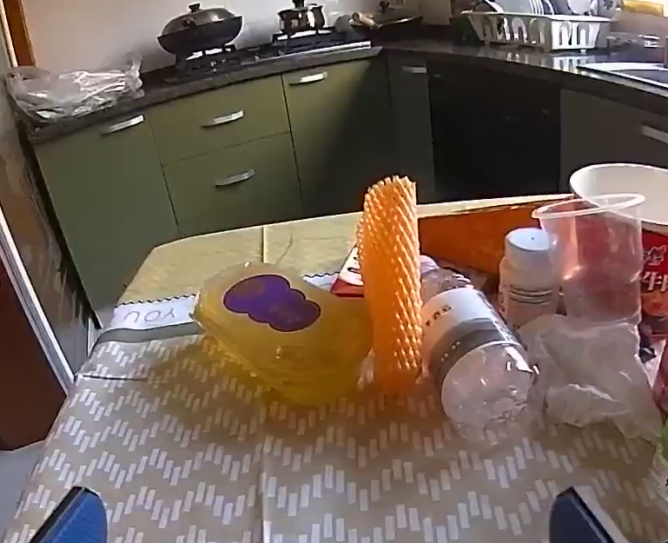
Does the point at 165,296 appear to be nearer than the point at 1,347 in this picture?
Yes

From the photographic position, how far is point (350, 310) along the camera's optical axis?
371mm

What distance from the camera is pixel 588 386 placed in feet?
1.00

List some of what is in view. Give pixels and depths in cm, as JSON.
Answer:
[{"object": "patterned cloth", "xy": [244, 470], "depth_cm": 31.2}]

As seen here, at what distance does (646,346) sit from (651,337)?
12 millimetres

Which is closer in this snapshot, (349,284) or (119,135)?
(349,284)

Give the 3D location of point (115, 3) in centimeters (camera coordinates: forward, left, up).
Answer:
(182.6, 85.1, 110.0)

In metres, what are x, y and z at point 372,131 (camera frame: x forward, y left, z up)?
(1.917, -0.139, 0.516)

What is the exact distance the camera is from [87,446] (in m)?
0.35

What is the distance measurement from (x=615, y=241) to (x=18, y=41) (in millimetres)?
2137

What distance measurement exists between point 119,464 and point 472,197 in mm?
1448

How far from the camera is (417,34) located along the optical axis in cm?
189.3

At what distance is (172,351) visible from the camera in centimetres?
43.9

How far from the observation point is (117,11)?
184.4 cm

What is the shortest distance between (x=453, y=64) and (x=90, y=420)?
1.41 meters

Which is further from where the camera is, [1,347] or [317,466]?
[1,347]

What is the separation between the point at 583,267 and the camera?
307mm

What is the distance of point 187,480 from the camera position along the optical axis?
31.1 centimetres
